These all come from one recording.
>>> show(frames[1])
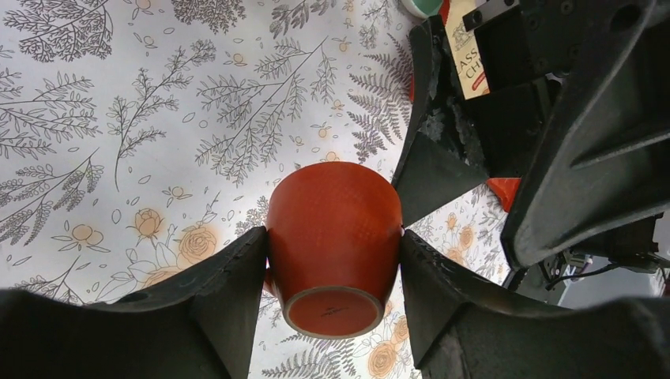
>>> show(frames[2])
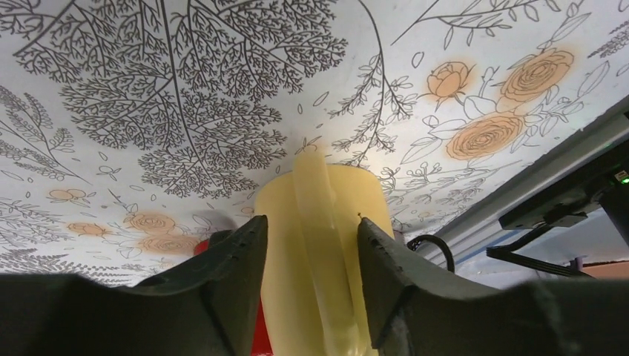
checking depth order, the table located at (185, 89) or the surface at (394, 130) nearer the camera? The table located at (185, 89) is nearer.
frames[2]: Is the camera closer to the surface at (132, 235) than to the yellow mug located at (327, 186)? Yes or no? No
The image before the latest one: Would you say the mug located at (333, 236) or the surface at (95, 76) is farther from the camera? It would be the surface at (95, 76).
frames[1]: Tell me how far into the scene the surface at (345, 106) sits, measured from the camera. 33.3 cm or so.
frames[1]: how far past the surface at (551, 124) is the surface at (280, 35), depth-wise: That's about 18.4 cm.
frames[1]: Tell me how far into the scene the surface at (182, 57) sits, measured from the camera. 25.0 cm from the camera.
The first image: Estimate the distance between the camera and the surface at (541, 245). Its depth is about 10.7 cm.
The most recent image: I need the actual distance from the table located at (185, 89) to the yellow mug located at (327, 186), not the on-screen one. The distance is about 6.6 cm.
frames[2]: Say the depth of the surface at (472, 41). About 11.3 cm.
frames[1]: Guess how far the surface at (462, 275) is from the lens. Its depth is about 9.2 cm.
